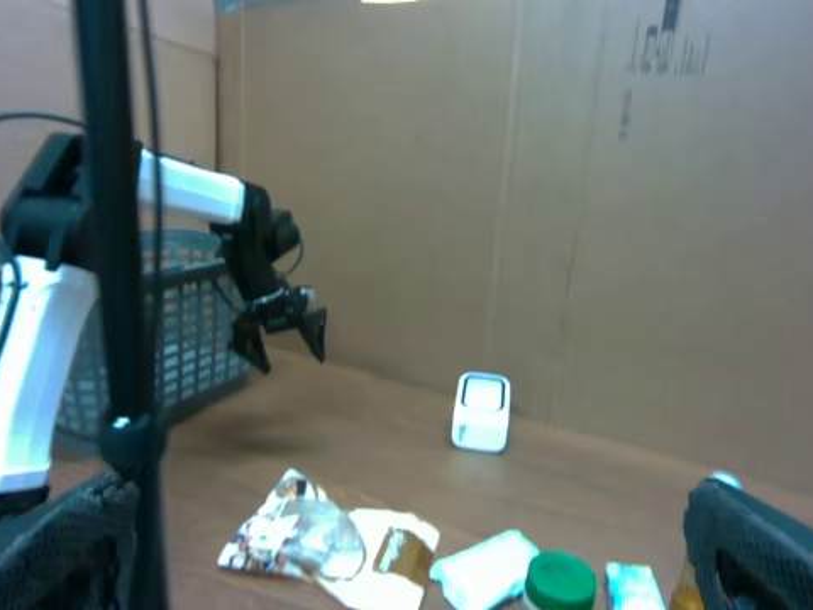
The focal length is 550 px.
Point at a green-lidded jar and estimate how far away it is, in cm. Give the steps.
Position in the image: (561, 582)
Endpoints: (525, 580), (595, 580)
Size in pixels = 595 − 525 = 70 px
True size ≈ 6.6 cm
Depth = focal length × true size ÷ size in pixels = 550 × 6.6 ÷ 70 = 51.9 cm
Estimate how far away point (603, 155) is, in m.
0.888
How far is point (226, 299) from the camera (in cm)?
92.4
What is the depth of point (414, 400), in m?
1.083
